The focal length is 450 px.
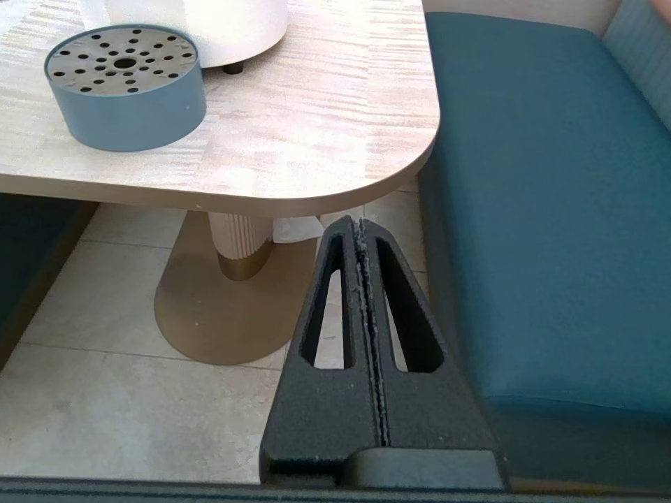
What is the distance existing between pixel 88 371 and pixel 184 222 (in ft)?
1.65

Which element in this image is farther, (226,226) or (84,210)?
(84,210)

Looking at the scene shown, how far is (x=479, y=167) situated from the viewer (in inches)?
34.62

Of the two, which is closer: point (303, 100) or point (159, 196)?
point (159, 196)

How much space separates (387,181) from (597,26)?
1358mm

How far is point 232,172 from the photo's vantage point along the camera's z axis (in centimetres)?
35.2

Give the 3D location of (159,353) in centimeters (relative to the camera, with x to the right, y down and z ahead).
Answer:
(-42.3, 24.5, 105.9)

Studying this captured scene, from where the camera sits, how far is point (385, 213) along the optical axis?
143.1 centimetres

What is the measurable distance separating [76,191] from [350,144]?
0.734ft

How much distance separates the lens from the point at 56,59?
354mm

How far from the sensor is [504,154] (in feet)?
2.99

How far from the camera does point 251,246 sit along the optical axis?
1141 millimetres

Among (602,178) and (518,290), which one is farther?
(602,178)

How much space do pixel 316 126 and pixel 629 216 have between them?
68.5 cm

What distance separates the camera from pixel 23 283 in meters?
1.01

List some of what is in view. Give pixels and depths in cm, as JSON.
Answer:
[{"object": "tiled floor", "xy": [96, 413], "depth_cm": 95.6}]

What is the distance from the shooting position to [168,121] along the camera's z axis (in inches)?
14.10

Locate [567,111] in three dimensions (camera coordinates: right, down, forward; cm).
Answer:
(52.0, -31.5, 103.1)
